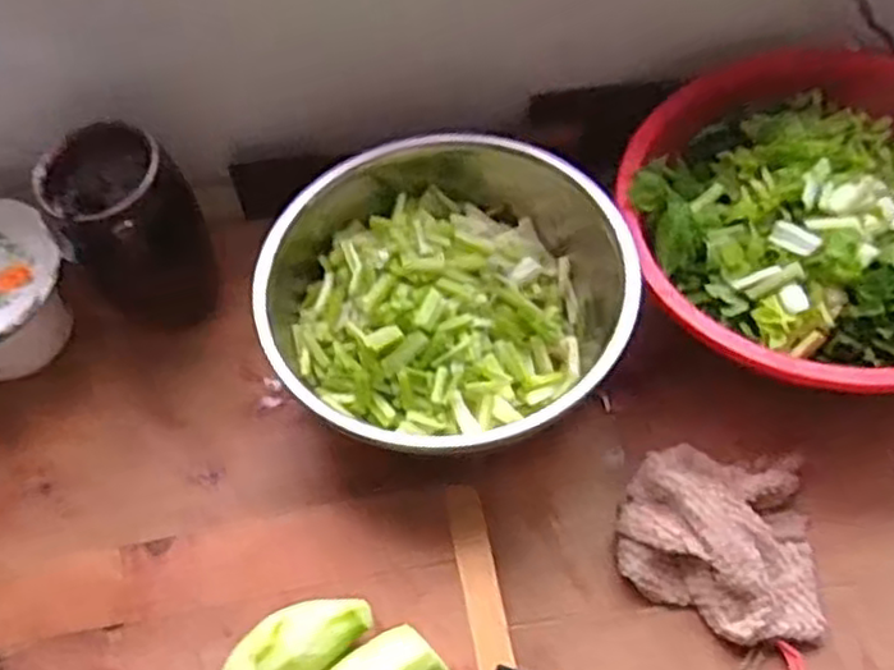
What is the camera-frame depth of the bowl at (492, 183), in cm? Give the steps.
Opposite edges: (251, 294), (641, 294)
True size across the line of sight ≈ 27.7 cm
Size in pixels = 641 - 251 = 390 px
Focal length ≈ 850 px
Depth = focal length · true size / size in pixels = 850 · 27.7 / 390 = 60.4 cm
